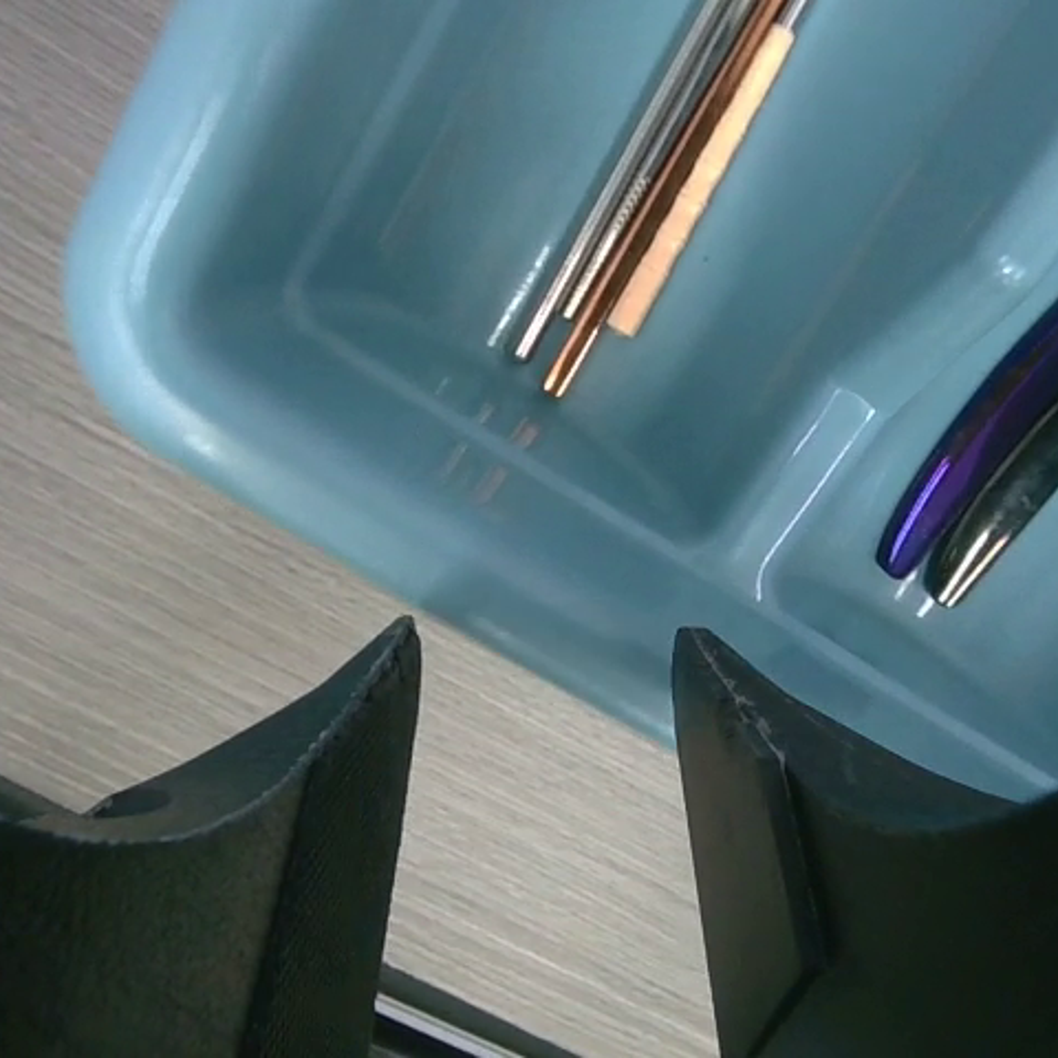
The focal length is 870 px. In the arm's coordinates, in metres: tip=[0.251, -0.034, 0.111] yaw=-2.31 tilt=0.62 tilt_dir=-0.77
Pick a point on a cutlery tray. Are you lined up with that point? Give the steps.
Cutlery tray: at (342, 186)
Going straight down, the gripper lands at: (553, 627)
Gap right in the image ≈ -0.041 m
Gap up in the image ≈ 0.079 m
Image right, in the arm's axes = (cos(yaw), sin(yaw)) = (cos(-2.31), sin(-2.31)) = (-0.674, -0.739)
Image up, in the arm's axes = (-sin(yaw), cos(yaw)) = (0.739, -0.674)
Move = gap right × image right + gap up × image up = -0.041 × (-0.674, -0.739) + 0.079 × (0.739, -0.674) = (0.086, -0.023) m
New position = tip + move = (0.251, -0.034) + (0.086, -0.023) = (0.337, -0.057) m
Length of the move = √(0.086² + (-0.023)²) = 0.089 m
Lined up (within 0.02 m)? 0.089 ≥ 0.02, so no
